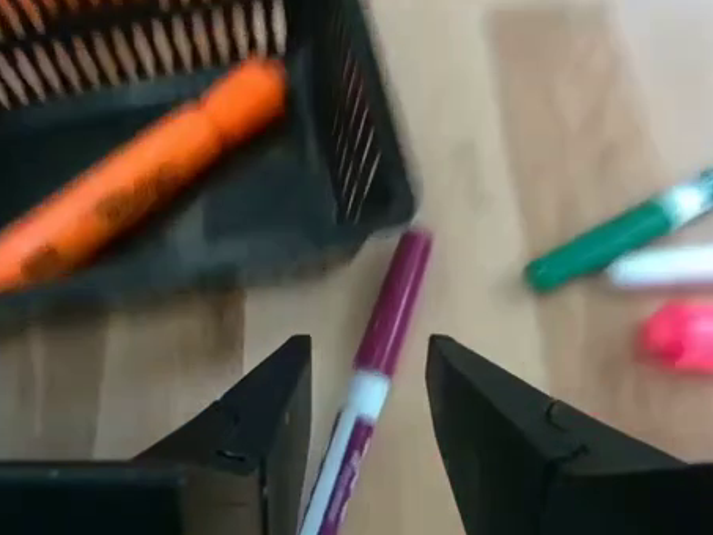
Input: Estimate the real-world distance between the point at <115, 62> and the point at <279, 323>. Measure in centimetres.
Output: Approximately 11.0 centimetres.
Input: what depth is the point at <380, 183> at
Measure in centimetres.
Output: Its depth is about 11.5 centimetres.
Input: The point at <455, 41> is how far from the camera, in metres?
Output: That's 0.189 metres.
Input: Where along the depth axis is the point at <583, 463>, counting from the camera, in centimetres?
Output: About 5.9 centimetres.
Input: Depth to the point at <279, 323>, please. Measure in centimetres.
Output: It's 15.1 centimetres away.
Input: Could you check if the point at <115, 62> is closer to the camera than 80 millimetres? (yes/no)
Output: No.
